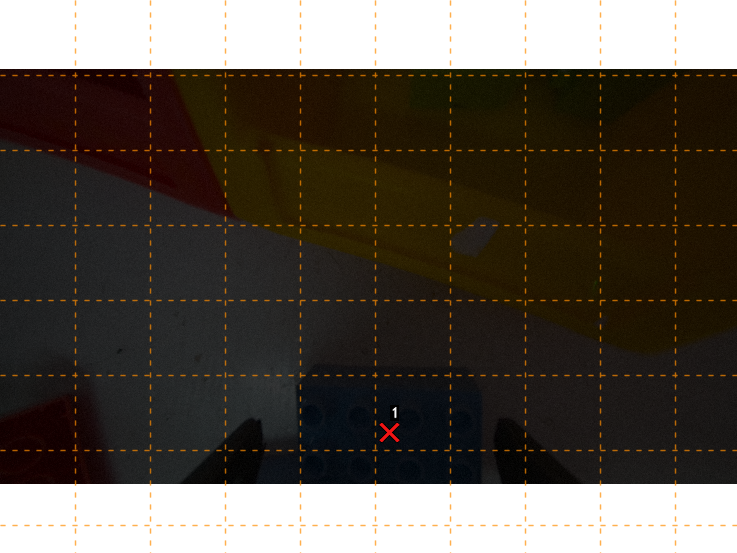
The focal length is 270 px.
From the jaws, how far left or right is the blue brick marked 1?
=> 0.006 m right
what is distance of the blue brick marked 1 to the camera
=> 0.096 m
